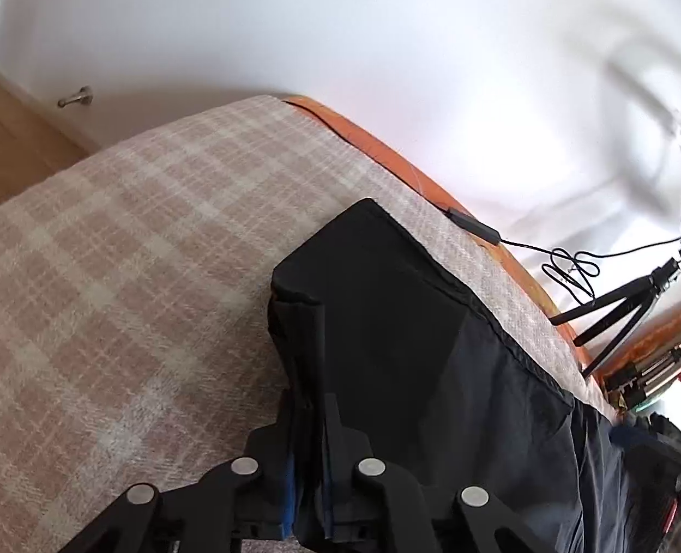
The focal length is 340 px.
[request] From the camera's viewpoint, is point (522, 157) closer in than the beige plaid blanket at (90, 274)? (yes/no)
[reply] No
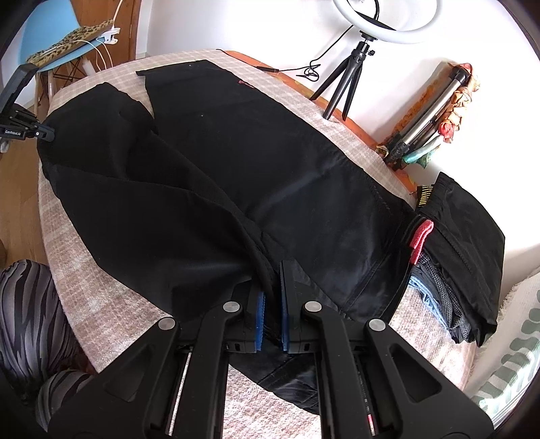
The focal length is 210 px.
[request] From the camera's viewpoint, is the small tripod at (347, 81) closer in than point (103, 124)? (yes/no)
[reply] No
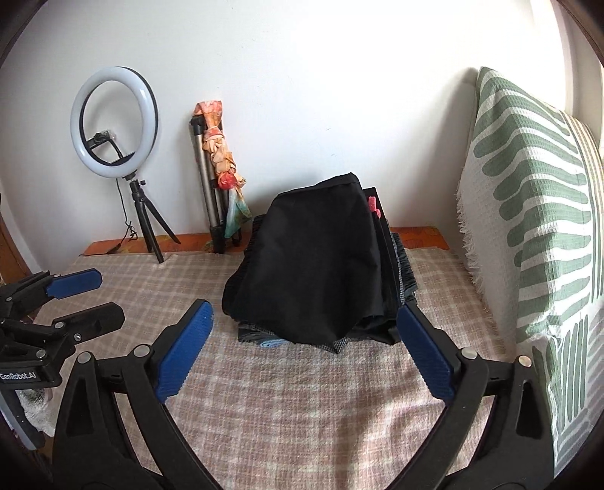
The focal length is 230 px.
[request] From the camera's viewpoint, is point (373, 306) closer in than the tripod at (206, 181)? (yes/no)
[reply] Yes
